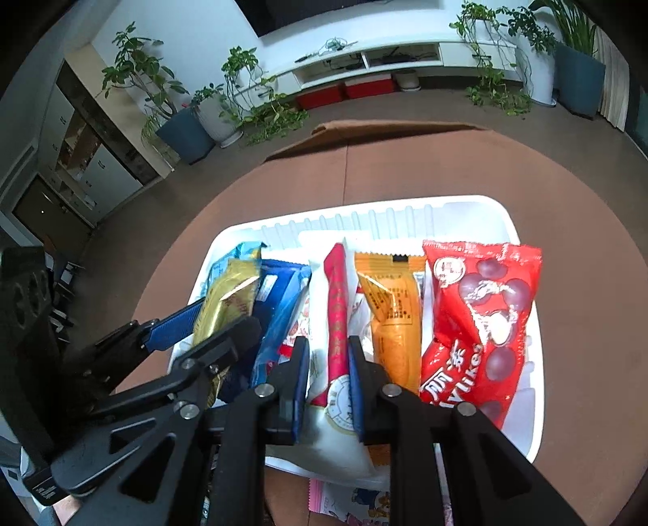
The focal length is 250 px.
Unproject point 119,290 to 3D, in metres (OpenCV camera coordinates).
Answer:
(-1.599, 0.081, 1.432)

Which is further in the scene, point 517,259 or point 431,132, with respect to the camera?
point 431,132

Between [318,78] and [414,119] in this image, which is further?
[318,78]

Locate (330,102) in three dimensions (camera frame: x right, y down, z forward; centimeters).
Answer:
(3.5, -128.6, 145.5)

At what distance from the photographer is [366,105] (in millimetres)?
1293

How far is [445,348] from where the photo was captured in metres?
0.115

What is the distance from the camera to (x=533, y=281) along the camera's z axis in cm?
9.4

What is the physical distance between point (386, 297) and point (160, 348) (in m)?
0.155

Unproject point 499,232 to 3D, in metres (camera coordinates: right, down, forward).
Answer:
(0.117, -0.032, 0.135)

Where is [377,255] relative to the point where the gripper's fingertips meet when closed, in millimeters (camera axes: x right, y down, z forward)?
(27, -50, 3)

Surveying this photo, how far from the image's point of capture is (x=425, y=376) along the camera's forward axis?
0.371ft

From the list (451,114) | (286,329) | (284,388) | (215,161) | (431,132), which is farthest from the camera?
(215,161)

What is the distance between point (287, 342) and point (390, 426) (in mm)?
117

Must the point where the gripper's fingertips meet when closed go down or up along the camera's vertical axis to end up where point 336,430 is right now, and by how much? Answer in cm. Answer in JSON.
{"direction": "down", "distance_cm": 1.9}

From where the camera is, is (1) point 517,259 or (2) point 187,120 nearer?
(1) point 517,259

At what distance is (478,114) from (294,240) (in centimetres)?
142.2

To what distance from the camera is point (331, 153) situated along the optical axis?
0.949 feet

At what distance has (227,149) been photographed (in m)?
1.718

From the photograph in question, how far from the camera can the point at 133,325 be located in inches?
5.20

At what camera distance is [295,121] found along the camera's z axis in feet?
4.819

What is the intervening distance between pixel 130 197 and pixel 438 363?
3.704m

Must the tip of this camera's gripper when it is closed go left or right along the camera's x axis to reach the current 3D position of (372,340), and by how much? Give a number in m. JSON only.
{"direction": "right", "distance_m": 0.022}

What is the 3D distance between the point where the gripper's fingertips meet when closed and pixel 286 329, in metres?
0.053

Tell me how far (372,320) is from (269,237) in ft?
0.443

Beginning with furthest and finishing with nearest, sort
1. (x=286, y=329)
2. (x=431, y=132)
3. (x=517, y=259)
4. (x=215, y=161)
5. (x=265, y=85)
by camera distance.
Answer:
1. (x=215, y=161)
2. (x=265, y=85)
3. (x=431, y=132)
4. (x=286, y=329)
5. (x=517, y=259)

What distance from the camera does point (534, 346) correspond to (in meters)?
0.093

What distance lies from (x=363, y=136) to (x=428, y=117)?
113.2cm
